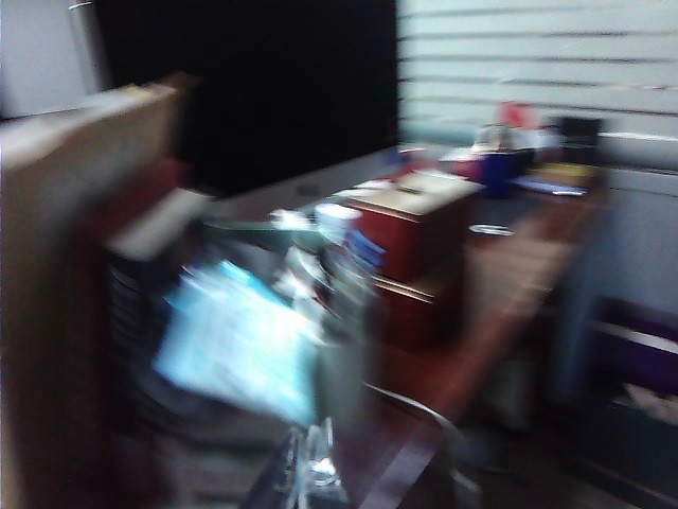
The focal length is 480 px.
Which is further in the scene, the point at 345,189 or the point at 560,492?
the point at 560,492

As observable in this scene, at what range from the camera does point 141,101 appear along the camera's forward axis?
35.3 centimetres

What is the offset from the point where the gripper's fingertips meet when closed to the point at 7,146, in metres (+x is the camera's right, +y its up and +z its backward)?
(-0.169, 0.093, -0.159)

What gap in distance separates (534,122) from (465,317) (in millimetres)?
867

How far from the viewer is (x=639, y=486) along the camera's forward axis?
1215mm

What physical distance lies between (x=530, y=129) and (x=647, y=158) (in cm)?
29.4

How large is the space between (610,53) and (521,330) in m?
0.879

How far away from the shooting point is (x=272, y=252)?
17.85 inches

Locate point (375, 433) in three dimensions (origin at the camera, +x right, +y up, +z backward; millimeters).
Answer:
(31, -182, -487)

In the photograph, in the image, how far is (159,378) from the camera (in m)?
0.335

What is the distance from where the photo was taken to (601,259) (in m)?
1.355

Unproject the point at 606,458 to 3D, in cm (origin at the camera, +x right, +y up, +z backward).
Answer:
(68.4, -53.8, -126.6)

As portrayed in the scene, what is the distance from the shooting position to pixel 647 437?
3.877ft

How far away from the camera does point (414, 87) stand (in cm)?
147.5

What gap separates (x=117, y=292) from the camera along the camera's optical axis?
0.334 metres

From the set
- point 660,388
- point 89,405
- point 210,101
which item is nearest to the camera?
point 89,405

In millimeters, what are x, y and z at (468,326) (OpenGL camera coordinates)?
(169, -100, -657)

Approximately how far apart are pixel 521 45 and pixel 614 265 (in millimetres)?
650

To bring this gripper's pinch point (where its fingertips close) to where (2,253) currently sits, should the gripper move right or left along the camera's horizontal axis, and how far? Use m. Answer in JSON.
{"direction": "left", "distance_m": 0.180}

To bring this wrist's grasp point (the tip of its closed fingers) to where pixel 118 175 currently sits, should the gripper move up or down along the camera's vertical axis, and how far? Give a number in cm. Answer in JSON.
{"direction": "up", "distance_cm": 9.3}

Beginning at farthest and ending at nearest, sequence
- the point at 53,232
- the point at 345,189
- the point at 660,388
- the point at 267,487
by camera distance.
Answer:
the point at 660,388, the point at 345,189, the point at 53,232, the point at 267,487

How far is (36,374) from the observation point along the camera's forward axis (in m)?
0.328

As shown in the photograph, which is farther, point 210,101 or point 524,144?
point 524,144

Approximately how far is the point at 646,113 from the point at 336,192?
32.35 inches

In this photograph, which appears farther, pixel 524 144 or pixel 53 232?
pixel 524 144

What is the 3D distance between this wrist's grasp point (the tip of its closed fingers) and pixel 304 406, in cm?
24.8

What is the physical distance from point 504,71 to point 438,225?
0.935 meters
